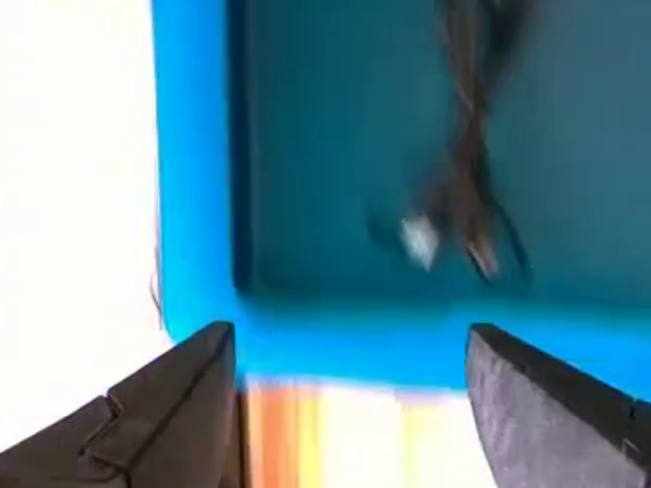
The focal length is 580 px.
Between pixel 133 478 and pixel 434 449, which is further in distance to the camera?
pixel 434 449

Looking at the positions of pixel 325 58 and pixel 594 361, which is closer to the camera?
pixel 594 361

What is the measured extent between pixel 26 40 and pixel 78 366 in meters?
0.17

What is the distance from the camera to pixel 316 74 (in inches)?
9.52

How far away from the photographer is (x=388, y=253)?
249mm

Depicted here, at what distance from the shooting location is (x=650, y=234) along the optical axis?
0.717 ft

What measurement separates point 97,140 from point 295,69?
10.8 cm

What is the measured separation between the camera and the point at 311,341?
21.9cm

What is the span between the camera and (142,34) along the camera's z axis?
10.46 inches

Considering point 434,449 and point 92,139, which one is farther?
point 92,139

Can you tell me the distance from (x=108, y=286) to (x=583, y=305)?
22.2 cm

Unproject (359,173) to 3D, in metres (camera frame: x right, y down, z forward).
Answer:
(0.014, -0.029, 0.243)

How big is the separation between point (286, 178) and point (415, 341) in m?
0.09

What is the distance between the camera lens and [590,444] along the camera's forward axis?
0.07 meters

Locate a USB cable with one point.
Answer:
[467, 198]

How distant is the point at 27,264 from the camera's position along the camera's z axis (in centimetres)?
30.7

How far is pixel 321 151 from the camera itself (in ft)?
0.81

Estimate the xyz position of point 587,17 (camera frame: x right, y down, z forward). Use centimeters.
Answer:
(9.4, -8.2, 21.3)
